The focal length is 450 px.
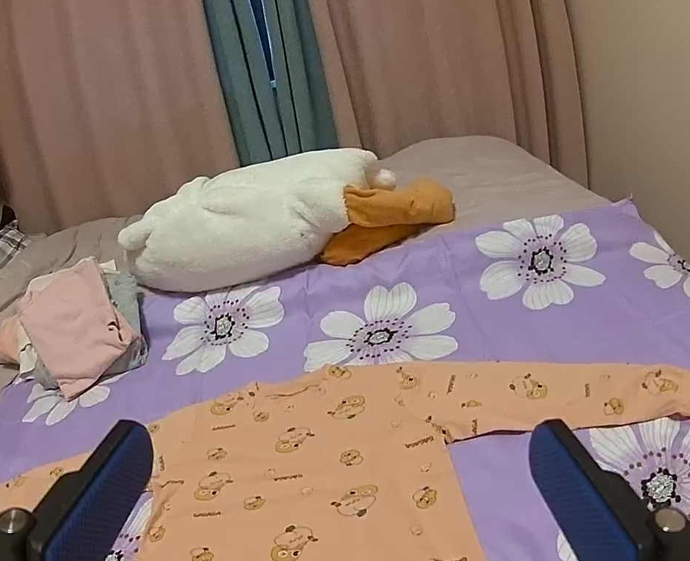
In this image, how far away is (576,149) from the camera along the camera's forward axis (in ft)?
4.781

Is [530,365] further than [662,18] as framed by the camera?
No

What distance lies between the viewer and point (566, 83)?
1353mm

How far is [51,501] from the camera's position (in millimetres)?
69

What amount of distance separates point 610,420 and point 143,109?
1572mm

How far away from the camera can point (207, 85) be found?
135.4 cm

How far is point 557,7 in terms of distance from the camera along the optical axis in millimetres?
1229

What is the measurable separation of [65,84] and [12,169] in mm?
409

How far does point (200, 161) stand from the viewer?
4.826ft

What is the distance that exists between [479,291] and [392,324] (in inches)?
6.09

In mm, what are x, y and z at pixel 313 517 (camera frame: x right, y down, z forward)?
(-31, 230, 397)

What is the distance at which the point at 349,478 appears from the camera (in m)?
0.440

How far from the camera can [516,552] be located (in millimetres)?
317

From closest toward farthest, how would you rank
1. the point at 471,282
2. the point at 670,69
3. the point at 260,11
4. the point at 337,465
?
1. the point at 337,465
2. the point at 471,282
3. the point at 670,69
4. the point at 260,11

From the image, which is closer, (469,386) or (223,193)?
(469,386)

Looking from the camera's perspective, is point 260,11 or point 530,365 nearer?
point 530,365

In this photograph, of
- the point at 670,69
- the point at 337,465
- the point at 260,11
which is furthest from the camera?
the point at 260,11

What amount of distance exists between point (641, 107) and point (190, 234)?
1.298 m

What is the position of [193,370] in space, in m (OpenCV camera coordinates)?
(-0.246, 0.145, 0.698)

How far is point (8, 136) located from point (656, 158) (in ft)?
7.387

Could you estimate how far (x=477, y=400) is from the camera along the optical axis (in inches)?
19.86

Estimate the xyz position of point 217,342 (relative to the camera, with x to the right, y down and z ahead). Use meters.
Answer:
(-0.222, 0.107, 0.762)

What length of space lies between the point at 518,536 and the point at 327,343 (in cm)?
42.1
